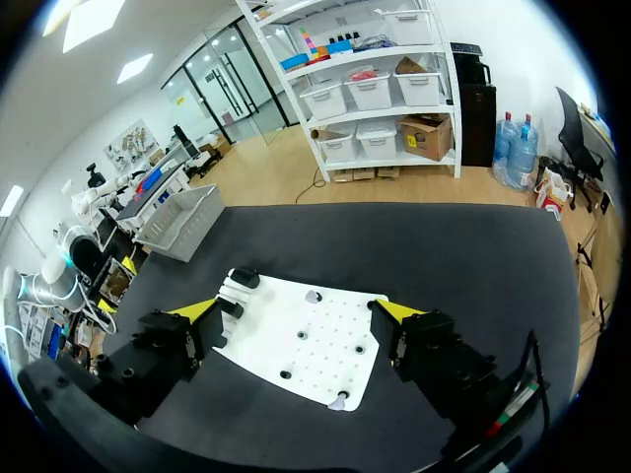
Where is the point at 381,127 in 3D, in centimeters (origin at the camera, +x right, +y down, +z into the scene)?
(58.8, -77.6, 136.8)

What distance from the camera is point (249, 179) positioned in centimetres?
250.1

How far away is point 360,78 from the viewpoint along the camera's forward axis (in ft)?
3.26

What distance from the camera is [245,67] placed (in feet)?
8.71

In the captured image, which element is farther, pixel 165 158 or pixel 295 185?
pixel 165 158

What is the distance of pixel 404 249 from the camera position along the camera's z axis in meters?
0.29

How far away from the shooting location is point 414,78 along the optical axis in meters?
0.86

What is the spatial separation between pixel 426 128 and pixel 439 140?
138 millimetres

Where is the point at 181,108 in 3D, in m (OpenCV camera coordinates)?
(-2.764, -2.762, 3.566)

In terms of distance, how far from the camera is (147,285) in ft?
1.67

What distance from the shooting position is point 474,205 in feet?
0.92

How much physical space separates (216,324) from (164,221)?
0.78 metres

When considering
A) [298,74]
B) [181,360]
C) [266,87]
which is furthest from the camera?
[266,87]

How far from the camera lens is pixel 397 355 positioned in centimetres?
7.0

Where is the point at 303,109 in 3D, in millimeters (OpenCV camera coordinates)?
(-1, -897, 1375)

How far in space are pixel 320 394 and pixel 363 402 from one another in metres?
0.05

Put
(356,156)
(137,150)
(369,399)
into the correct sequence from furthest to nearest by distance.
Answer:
(137,150), (356,156), (369,399)

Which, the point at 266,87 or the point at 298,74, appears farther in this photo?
the point at 266,87

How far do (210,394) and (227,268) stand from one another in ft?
0.86

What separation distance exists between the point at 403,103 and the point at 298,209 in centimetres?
123.0

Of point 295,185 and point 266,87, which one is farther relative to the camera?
point 266,87

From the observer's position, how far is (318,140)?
1537mm

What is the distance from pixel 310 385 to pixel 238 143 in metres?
4.52
